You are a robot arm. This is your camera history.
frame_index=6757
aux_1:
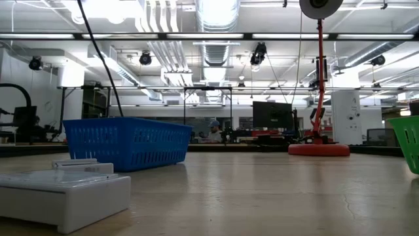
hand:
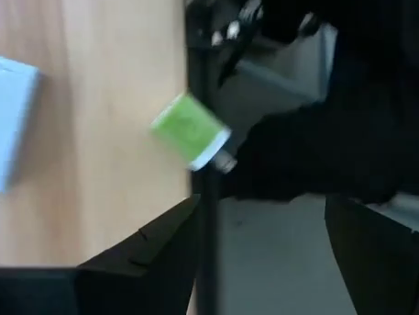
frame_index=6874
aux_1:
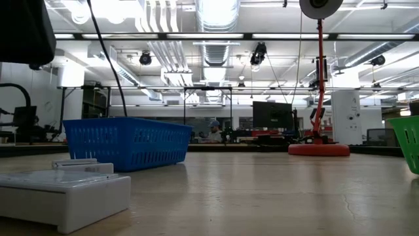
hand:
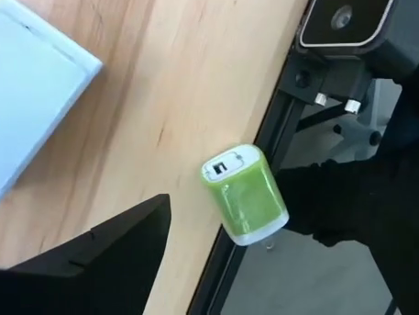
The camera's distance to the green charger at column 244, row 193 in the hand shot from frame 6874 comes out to 4.8 in.
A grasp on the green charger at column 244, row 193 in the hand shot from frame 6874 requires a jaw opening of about 1.0 in.
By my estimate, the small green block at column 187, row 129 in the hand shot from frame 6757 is 6.2 in from the camera.
